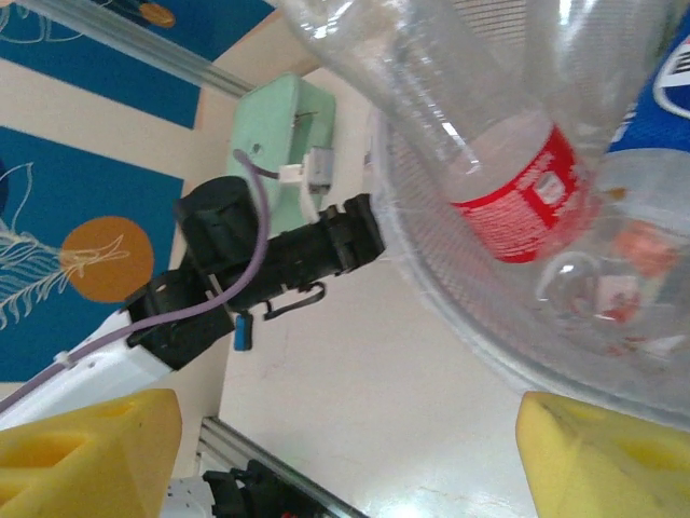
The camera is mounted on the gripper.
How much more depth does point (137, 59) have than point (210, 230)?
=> About 47.2 centimetres
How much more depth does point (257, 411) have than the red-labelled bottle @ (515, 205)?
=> About 56.9 centimetres
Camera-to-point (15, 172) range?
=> About 69.3 centimetres
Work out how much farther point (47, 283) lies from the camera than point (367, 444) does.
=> About 16.8 centimetres
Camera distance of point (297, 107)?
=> About 68.0 centimetres
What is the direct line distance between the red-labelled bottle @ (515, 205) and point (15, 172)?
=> About 80.7 centimetres
